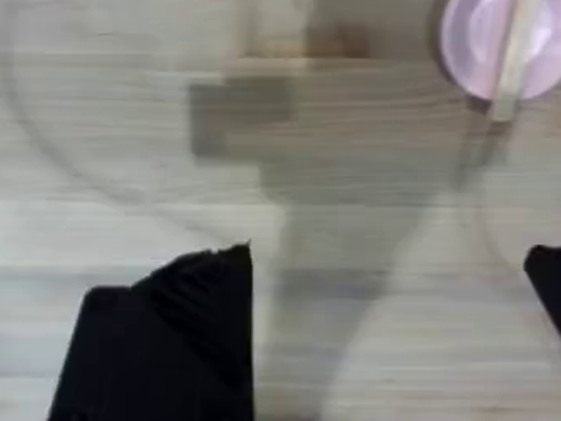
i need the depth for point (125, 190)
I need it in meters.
0.38
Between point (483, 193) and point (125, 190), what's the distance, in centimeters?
22
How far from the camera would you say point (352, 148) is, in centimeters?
37
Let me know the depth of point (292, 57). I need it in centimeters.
35
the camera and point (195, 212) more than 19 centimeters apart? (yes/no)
yes
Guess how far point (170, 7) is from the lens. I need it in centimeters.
34
